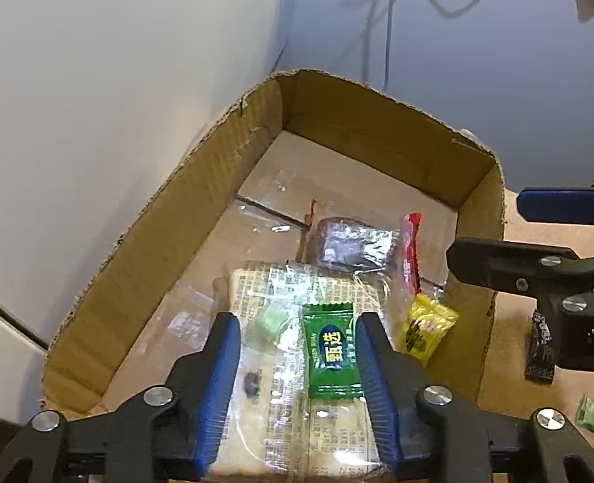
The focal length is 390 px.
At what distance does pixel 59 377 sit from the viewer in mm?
133

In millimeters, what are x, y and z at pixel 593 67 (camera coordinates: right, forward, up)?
(543, 491, 309)

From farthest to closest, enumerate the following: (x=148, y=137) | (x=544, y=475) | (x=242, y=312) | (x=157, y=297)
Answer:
(x=148, y=137) → (x=157, y=297) → (x=242, y=312) → (x=544, y=475)

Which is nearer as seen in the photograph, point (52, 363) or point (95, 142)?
point (52, 363)

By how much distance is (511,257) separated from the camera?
0.396 feet

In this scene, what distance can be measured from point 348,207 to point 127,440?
0.220m

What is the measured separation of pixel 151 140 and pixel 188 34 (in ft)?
0.261

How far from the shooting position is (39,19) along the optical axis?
9.3 cm

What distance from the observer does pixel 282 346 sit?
0.173 metres

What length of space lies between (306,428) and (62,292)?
0.133 metres

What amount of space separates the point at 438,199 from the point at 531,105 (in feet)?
1.690

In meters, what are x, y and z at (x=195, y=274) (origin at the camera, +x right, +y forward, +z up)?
(-0.060, 0.221, -0.020)

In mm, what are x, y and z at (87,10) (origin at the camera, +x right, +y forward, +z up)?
(-85, 117, 92)

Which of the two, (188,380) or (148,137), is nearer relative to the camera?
(188,380)

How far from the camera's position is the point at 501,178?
22.0 cm

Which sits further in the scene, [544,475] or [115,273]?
[115,273]

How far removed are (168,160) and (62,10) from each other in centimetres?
17.2

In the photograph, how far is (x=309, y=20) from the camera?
58.8 centimetres

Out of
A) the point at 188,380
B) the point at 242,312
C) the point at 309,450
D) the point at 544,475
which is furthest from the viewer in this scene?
the point at 242,312

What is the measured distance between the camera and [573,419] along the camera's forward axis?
20.0cm

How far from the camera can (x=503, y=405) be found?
20.5 cm

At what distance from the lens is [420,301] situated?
0.206 metres

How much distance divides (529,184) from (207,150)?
2.619 ft
